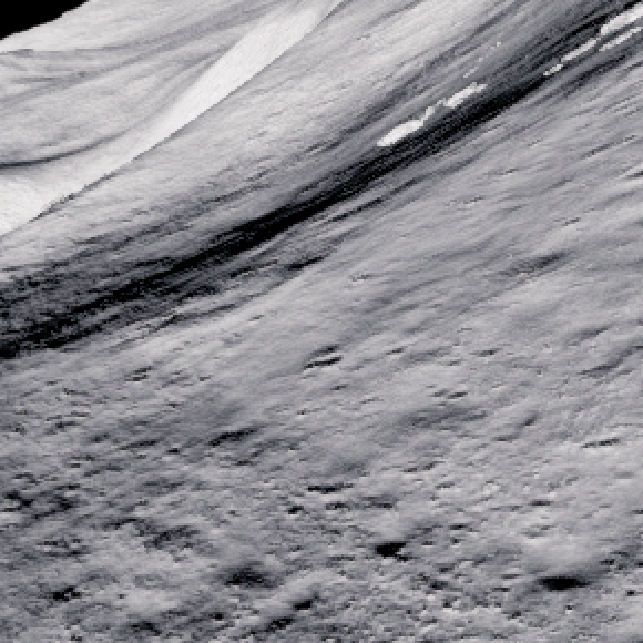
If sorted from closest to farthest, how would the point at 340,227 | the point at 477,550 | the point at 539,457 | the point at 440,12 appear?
the point at 477,550, the point at 539,457, the point at 340,227, the point at 440,12

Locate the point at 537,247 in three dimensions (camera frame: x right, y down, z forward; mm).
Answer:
(4003, -1264, 15172)

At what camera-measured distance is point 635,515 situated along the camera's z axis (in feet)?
28.2

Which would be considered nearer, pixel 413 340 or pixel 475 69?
pixel 413 340

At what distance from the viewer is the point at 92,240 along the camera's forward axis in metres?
48.0

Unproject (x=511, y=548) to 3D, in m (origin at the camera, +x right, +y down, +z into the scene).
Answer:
(2.27, 2.81, 8.83)

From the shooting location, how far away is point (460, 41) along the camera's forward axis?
148 feet

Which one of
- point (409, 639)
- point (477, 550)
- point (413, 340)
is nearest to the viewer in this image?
point (409, 639)

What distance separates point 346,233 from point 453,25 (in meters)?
32.3

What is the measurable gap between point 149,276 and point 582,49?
702 inches

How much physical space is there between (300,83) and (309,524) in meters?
52.7

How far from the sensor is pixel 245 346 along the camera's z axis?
57.9 ft

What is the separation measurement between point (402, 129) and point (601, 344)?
858 inches

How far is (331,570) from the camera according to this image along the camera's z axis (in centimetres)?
953

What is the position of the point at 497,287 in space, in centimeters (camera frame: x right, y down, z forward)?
(317, -51, 1451)

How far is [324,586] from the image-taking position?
9304 millimetres

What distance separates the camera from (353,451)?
467 inches

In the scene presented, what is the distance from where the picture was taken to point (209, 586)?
33.1ft

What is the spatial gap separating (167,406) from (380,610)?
30.0 feet

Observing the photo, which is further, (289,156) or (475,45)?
(289,156)

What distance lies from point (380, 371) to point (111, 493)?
5.86 meters

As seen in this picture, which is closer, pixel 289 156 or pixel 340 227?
pixel 340 227

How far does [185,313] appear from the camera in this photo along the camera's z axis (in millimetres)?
22721
